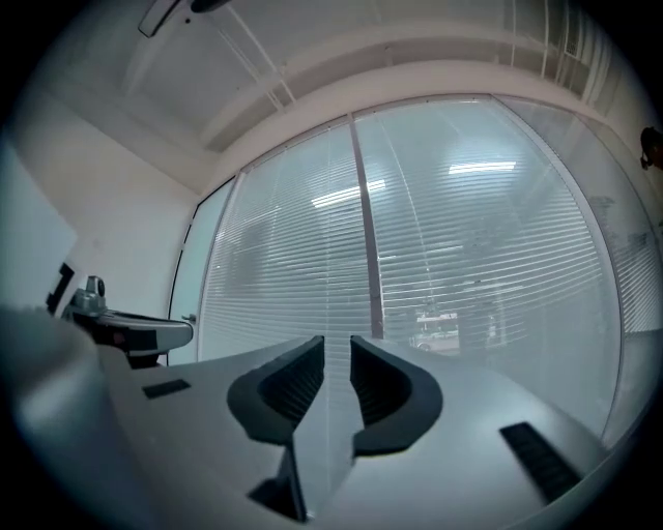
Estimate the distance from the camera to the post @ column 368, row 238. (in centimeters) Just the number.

59.3

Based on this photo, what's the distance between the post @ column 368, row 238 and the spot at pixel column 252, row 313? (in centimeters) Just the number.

65.4

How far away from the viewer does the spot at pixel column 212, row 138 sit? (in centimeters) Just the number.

183.5

